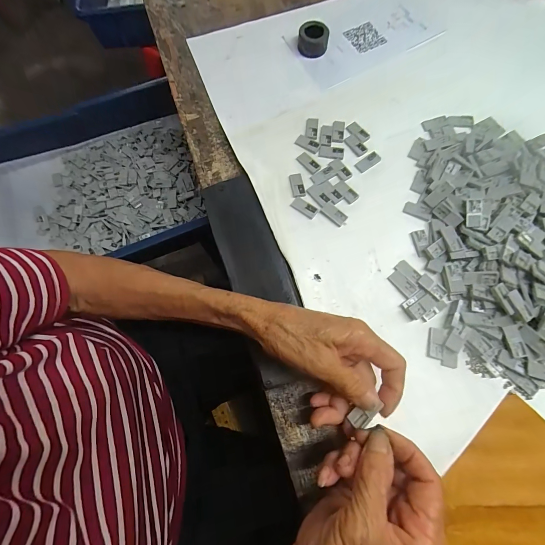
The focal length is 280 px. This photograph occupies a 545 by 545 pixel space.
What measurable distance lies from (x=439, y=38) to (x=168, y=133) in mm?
459

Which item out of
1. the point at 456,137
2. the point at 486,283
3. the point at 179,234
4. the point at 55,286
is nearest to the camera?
the point at 55,286

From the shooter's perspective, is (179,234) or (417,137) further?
(179,234)

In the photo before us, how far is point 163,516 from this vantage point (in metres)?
0.249

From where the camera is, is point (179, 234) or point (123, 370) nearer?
point (123, 370)

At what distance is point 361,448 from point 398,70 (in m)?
0.437

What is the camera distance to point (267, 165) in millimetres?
322

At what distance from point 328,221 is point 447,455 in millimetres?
235

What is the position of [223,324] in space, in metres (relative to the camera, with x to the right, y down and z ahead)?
(-0.041, 0.043, 0.234)

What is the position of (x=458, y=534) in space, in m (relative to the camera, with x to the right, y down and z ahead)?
(0.150, 0.212, 0.229)

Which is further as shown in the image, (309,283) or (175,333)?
(175,333)

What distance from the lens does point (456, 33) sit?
37.6 centimetres

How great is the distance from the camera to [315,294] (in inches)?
11.00

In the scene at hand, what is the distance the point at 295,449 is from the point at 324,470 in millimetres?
61

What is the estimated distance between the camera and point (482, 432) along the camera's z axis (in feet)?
0.813

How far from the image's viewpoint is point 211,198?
0.988 feet

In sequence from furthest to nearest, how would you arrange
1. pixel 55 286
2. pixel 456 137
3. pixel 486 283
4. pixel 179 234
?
pixel 179 234
pixel 456 137
pixel 486 283
pixel 55 286

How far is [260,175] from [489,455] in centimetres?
34.0

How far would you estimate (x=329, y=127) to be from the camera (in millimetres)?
335

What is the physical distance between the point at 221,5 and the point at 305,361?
0.496 m

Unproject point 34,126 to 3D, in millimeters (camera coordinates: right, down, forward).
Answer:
(-432, -266, 515)

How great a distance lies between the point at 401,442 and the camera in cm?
18.9

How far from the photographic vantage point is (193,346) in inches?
12.90
